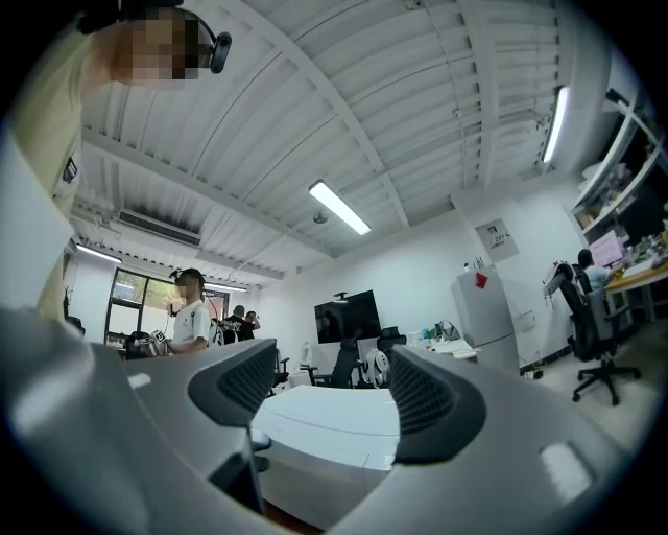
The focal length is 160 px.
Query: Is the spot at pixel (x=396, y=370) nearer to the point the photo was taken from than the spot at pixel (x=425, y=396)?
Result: no
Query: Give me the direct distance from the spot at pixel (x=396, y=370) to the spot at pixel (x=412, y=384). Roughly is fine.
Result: 15mm
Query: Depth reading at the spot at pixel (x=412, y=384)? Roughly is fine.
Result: 62mm
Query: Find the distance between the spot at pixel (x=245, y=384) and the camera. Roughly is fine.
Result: 58mm
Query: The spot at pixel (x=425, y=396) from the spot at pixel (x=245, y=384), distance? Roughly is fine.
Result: 83mm
